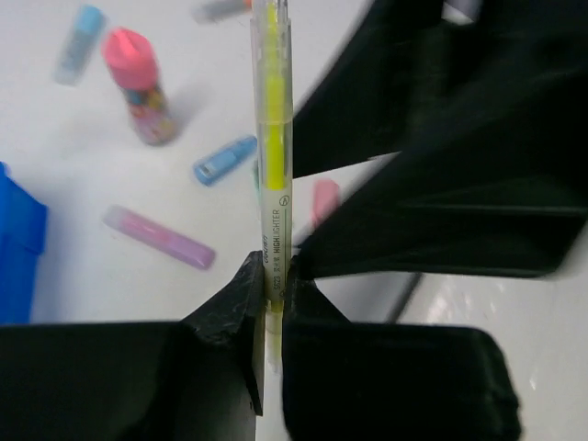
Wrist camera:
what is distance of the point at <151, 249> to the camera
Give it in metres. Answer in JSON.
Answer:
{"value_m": 0.368}
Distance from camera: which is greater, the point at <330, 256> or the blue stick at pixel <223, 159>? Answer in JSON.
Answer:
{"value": "blue stick at pixel <223, 159>"}
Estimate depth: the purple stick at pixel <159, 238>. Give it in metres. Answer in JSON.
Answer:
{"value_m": 0.362}
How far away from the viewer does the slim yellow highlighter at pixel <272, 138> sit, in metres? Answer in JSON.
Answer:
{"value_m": 0.094}
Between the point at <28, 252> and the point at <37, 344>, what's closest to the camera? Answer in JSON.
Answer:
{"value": "point at <37, 344>"}
